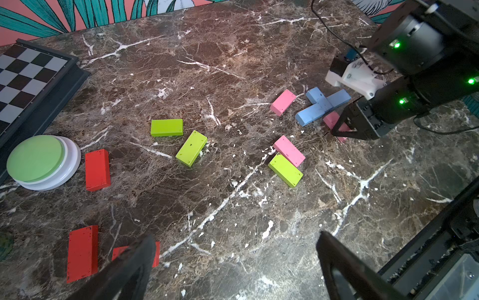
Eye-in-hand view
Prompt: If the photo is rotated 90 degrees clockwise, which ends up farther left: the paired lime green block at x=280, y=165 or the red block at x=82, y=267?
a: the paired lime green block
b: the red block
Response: b

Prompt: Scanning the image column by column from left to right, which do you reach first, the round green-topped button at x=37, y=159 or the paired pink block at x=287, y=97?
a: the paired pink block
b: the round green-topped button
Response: b

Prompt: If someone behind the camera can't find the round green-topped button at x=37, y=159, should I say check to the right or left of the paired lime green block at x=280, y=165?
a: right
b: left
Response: b

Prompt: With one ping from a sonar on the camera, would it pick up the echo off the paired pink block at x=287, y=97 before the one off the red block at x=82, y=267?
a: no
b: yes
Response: a

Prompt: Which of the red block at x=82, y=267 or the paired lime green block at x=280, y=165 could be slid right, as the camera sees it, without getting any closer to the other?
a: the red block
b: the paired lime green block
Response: b

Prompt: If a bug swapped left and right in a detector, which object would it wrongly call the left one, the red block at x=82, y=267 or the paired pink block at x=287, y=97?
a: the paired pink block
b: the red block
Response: a

